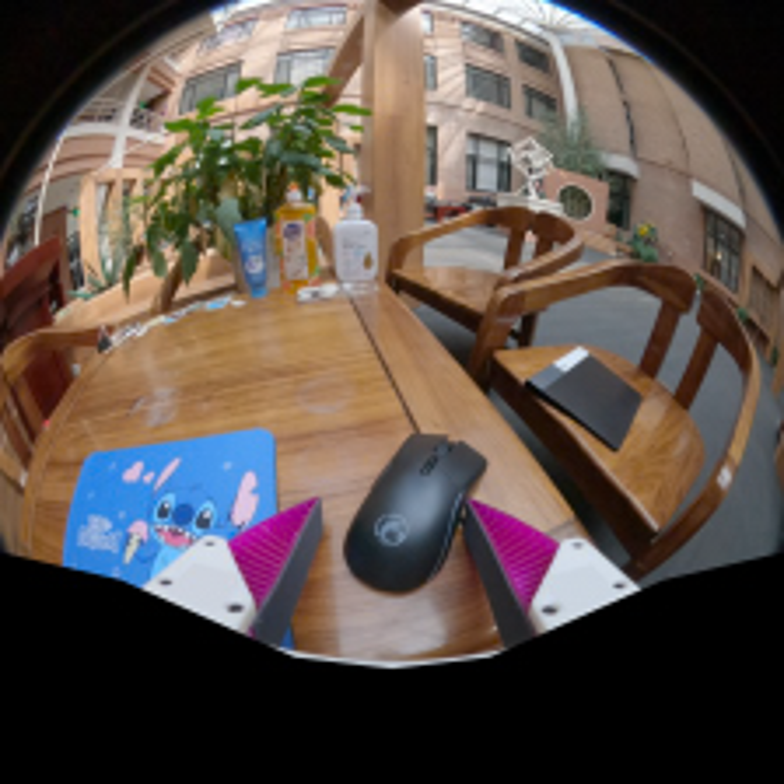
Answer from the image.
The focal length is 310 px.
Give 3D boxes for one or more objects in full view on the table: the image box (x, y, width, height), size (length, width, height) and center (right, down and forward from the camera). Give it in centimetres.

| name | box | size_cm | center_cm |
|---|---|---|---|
| black computer mouse | [343, 434, 143, 158] | [10.5, 5.7, 3.8] | [1.5, 7.5, 18.1] |

